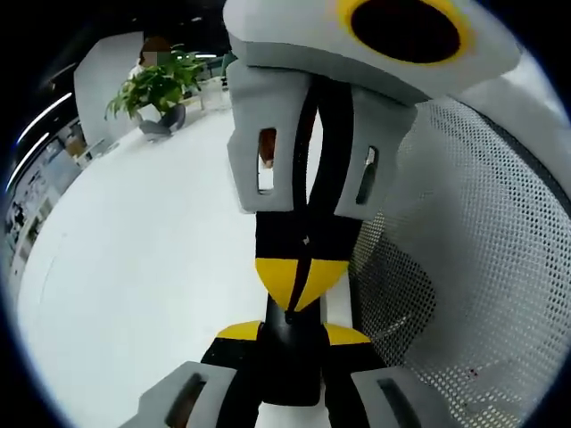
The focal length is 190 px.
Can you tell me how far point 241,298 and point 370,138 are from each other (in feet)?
0.473

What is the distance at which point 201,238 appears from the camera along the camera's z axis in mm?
185

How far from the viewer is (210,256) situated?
171 millimetres

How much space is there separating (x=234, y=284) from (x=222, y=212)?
9.4 cm

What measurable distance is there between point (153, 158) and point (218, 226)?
0.339m

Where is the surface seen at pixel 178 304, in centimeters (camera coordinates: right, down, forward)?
(-10.3, 6.7, 13.6)

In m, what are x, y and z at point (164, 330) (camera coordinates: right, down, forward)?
(-0.113, 0.088, 0.117)

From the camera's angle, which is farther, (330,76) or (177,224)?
(177,224)

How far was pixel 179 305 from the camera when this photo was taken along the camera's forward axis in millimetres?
135

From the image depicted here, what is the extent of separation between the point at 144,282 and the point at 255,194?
0.172m

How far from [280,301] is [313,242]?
0.152 feet

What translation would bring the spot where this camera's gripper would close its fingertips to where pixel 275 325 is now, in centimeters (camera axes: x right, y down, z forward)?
(-1.0, 1.4, -1.1)

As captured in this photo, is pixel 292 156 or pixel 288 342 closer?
pixel 292 156

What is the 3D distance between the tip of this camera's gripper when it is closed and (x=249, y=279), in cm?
4.9

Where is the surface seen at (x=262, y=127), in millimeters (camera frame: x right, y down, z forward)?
(-12, -39, 64)

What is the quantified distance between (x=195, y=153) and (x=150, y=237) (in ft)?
0.707

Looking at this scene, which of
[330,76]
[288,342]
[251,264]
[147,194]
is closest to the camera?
[330,76]

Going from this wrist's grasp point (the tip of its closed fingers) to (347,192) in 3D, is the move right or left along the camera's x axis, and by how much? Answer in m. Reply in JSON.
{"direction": "right", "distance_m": 0.026}

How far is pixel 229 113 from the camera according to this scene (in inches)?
20.81

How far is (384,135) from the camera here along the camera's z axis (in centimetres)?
6.9

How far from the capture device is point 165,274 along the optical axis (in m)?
0.154

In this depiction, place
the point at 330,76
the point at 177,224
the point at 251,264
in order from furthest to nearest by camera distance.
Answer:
1. the point at 177,224
2. the point at 251,264
3. the point at 330,76

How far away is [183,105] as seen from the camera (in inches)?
16.87

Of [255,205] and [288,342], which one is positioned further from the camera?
[288,342]

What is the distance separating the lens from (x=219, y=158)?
0.984 ft

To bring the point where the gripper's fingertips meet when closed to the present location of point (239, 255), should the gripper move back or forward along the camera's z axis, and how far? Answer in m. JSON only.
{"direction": "forward", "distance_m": 0.048}

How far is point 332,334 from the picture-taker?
0.288ft
